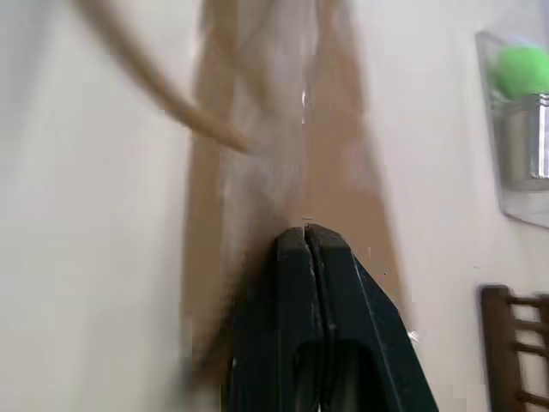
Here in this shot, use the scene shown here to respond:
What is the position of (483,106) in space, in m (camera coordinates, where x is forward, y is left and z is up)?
(0.395, -0.250, 0.119)

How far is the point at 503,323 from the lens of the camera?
0.293 meters

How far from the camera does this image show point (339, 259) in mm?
70

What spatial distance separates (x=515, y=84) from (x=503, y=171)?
105 millimetres

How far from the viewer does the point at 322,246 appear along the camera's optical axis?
0.074 meters

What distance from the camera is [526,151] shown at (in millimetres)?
349

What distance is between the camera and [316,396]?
6.2 centimetres

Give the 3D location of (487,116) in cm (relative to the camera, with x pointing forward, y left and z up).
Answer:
(39.3, -25.3, 10.7)

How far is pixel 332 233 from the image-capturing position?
0.085m

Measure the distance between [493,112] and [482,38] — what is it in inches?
4.74

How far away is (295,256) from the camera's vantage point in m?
0.075

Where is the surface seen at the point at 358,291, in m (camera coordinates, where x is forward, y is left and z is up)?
(0.063, -0.016, -0.016)

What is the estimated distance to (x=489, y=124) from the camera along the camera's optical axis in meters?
0.388

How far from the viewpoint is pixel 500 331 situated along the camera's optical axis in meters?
0.291

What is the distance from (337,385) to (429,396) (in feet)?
0.050
